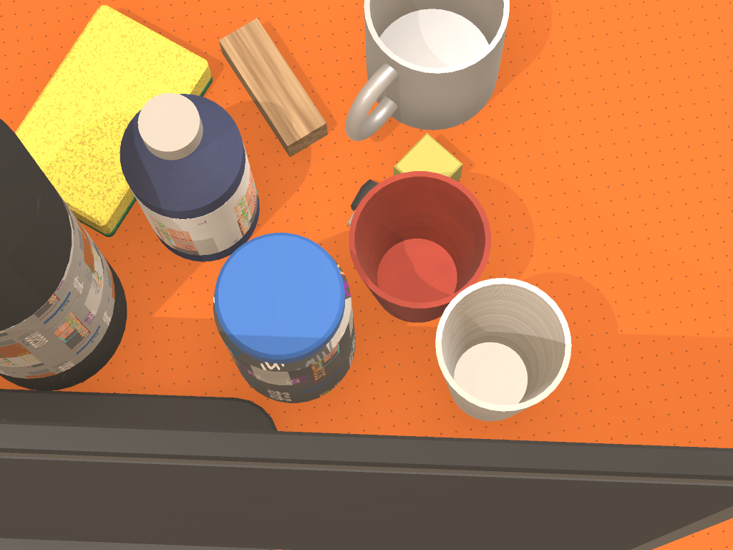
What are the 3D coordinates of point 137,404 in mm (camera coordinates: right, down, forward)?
(-127, 72, 843)

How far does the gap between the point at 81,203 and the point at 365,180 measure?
162 mm

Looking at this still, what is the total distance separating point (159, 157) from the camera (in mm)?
750

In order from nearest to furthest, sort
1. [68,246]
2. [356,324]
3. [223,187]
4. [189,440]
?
[189,440]
[68,246]
[223,187]
[356,324]

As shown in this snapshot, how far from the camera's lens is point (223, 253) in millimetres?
864

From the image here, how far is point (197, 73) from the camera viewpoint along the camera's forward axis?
0.871 metres

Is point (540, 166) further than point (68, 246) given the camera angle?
Yes

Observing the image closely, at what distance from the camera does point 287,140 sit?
86.8 centimetres

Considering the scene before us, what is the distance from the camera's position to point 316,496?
1.489ft

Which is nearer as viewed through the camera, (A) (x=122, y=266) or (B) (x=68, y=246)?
(B) (x=68, y=246)

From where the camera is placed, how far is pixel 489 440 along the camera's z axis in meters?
0.380

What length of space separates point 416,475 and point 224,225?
0.447m

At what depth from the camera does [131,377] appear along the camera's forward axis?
2.811 ft

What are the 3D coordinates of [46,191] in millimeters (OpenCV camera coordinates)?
(-140, -37, 667)

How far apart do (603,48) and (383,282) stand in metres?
0.193

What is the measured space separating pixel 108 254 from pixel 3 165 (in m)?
0.250

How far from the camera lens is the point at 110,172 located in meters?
0.858
